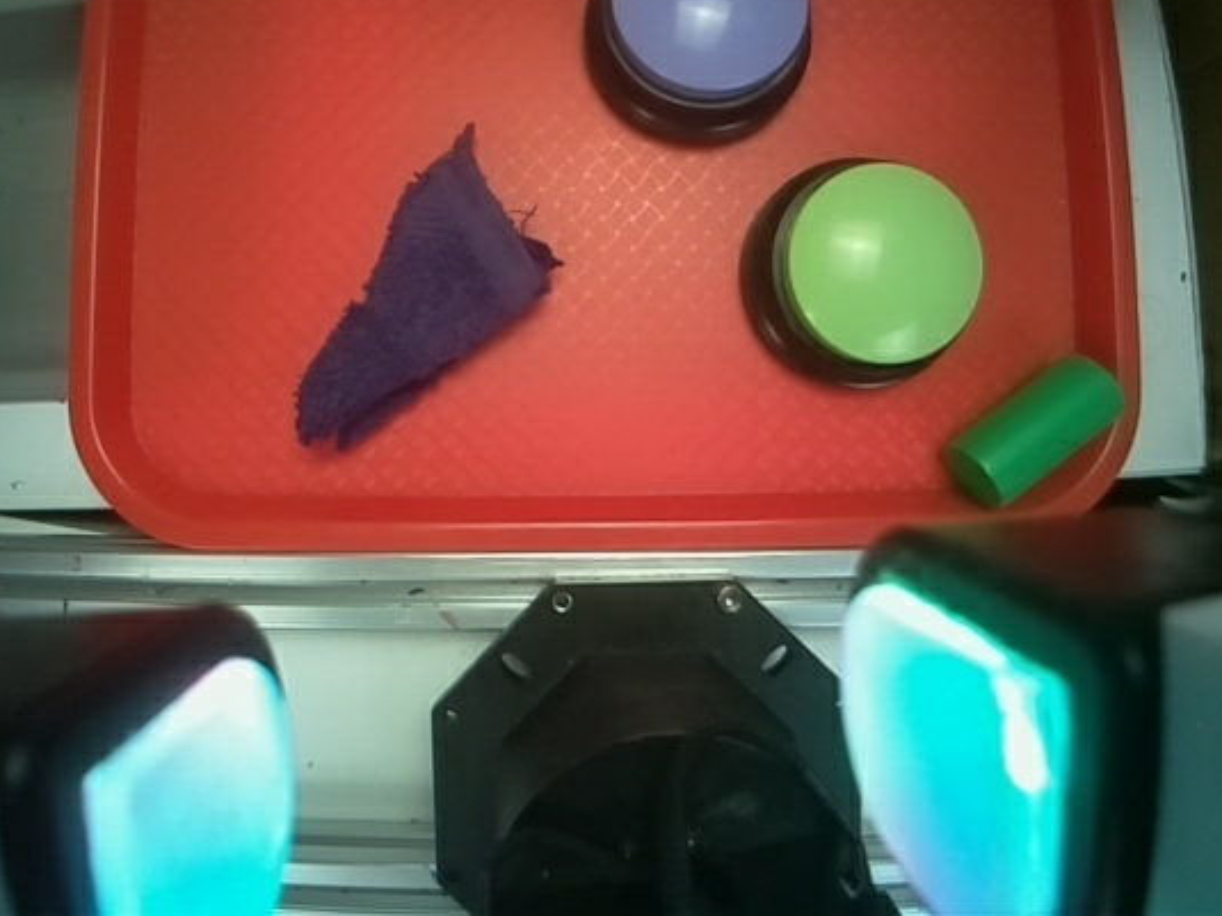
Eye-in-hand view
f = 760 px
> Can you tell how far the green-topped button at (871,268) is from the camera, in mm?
260 millimeters
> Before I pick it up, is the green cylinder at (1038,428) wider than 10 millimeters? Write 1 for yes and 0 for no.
1
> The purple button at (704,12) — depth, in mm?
264 millimeters
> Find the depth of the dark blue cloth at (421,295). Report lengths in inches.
11.2 inches
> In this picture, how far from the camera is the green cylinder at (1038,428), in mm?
275 millimeters
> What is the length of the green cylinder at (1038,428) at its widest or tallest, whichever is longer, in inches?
2.8 inches
